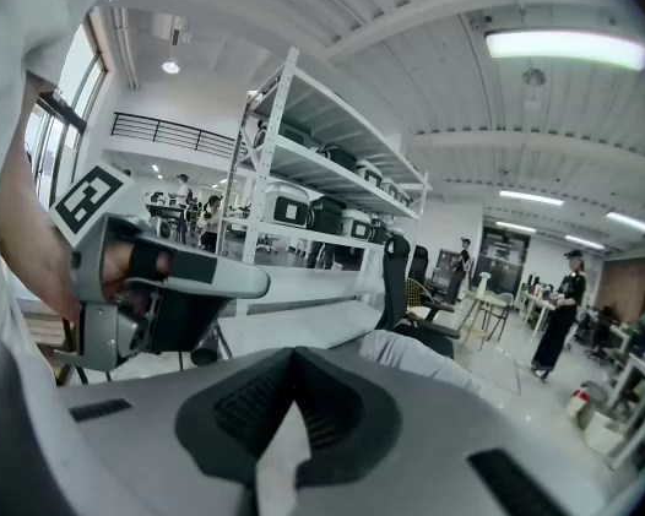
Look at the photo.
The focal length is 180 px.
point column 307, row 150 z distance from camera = 880 mm
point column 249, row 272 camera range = 134 mm
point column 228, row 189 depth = 1147 mm
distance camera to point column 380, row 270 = 2558 mm
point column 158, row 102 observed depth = 3029 mm
